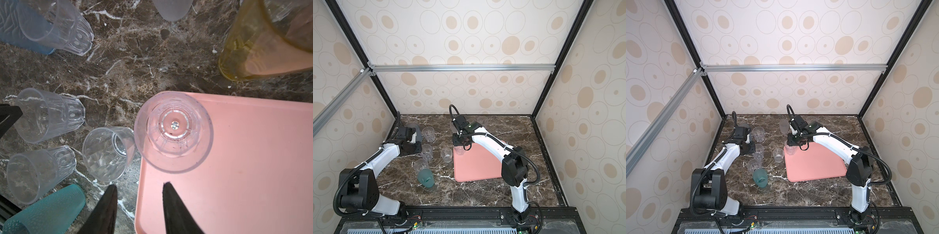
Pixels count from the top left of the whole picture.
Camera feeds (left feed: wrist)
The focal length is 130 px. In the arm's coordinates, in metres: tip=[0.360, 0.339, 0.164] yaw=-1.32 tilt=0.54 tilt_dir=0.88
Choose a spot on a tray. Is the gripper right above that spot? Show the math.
Tray: pixel (257, 162)
Going straight down, the gripper lands at: (157, 160)
Gap right in the picture: about 0.132 m
Gap up in the picture: about -0.018 m
Picture right, in the arm's axes = (cos(yaw), sin(yaw)) = (cos(-1.32), sin(-1.32)) = (0.248, -0.969)
Picture up, in the arm's axes = (-sin(yaw), cos(yaw)) = (0.969, 0.248)
Move = gap right * picture right + gap up * picture up = 0.132 * (0.248, -0.969) + (-0.018) * (0.969, 0.248) = (0.015, -0.132) m
New position = tip + move = (0.360, 0.339) + (0.015, -0.132) = (0.375, 0.207) m
Distance to move = sqrt(0.015^2 + (-0.132)^2) = 0.133 m
Lined up (within 0.02 m)? 0.133 >= 0.02, so no
